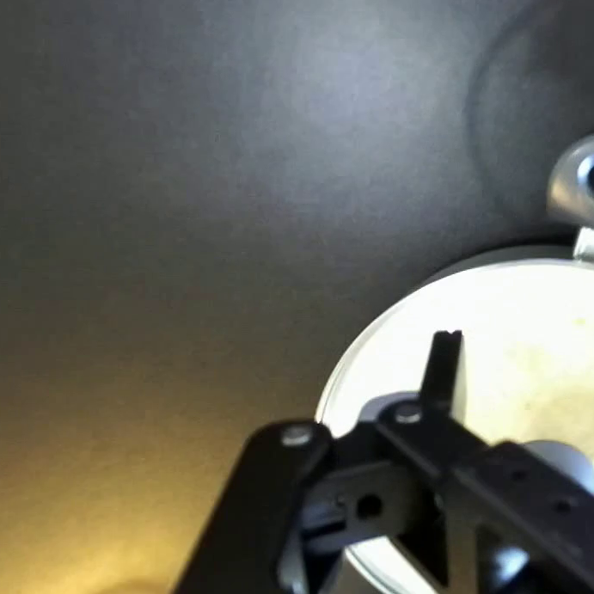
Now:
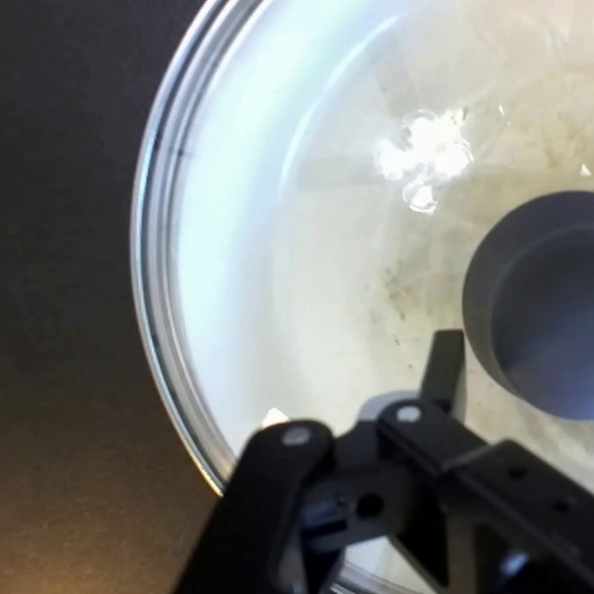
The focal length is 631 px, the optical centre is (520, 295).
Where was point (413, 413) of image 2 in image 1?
on the gripper
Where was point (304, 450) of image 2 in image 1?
on the gripper
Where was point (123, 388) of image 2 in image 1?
hidden
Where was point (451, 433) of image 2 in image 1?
on the gripper
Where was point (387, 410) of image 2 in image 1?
on the gripper
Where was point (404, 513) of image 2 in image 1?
on the gripper
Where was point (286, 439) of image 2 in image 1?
on the gripper
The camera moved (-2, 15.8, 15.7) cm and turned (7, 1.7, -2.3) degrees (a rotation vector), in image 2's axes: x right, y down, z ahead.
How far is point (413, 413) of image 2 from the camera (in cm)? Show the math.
Match in image 1: it moves with the camera, so can't triangulate
Estimated depth: about 11.5 cm
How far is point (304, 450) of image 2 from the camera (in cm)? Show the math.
Match in image 1: it moves with the camera, so can't triangulate
Estimated depth: about 10.4 cm
